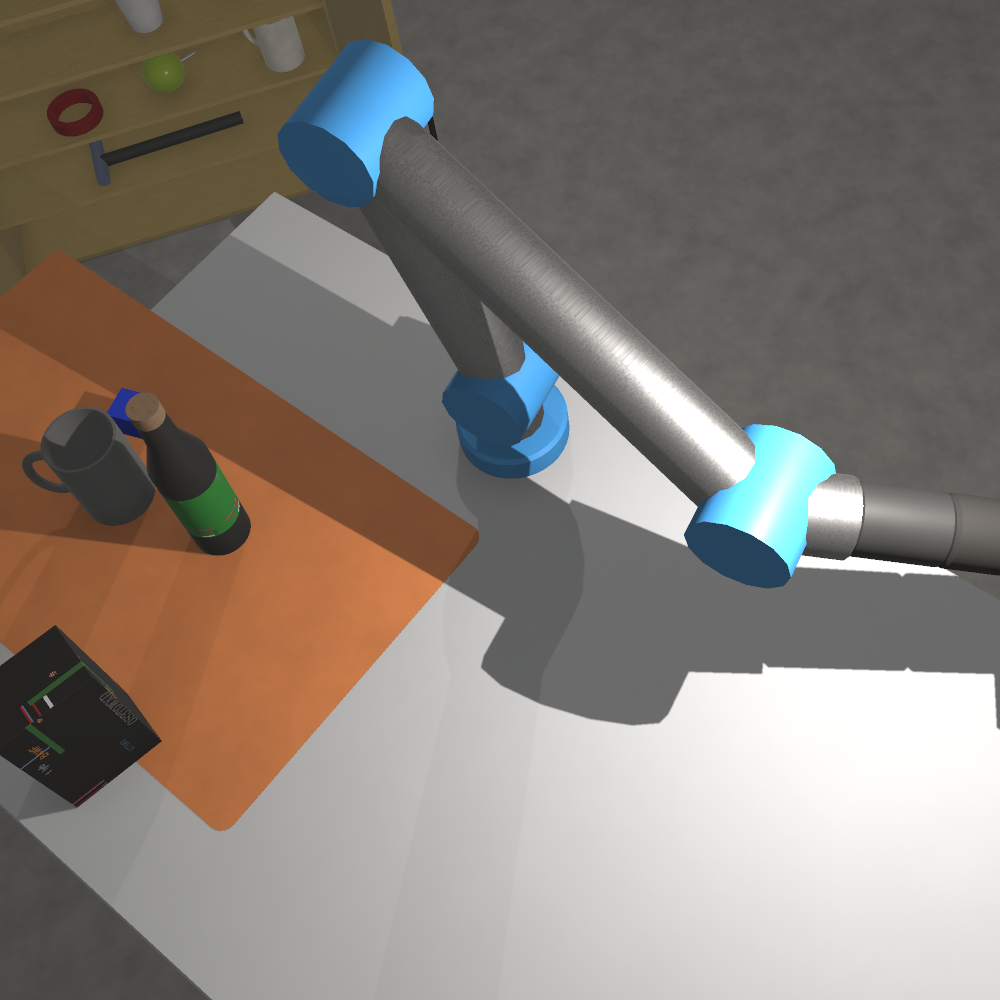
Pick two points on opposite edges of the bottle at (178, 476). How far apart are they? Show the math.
True span ≈ 5.8 cm
Opposite edges: (158, 490), (211, 455)
Span in the image = √((211 − 158)² + (490 − 455)²) = 64 px
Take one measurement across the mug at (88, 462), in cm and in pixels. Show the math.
True span ≈ 12.9 cm
Opposite edges: (46, 429), (147, 507)
Span in the image = √((147 − 46)² + (507 − 429)²) = 128 px
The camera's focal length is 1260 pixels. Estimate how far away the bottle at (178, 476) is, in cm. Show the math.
Distance = focal length × true span / span in the image = 1260 × 5.8 / 64 = 114.2 cm
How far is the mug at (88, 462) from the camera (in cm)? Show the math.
Distance = focal length × true span / span in the image = 1260 × 12.9 / 128 = 127.0 cm
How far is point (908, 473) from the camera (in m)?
2.15
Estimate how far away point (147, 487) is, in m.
1.31
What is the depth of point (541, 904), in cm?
107.9
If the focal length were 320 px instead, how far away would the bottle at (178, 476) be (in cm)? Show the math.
Distance = focal length × true span / span in the image = 320 × 5.8 / 64 = 29.0 cm
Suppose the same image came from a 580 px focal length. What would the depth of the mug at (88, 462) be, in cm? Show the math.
Distance = focal length × true span / span in the image = 580 × 12.9 / 128 = 58.5 cm
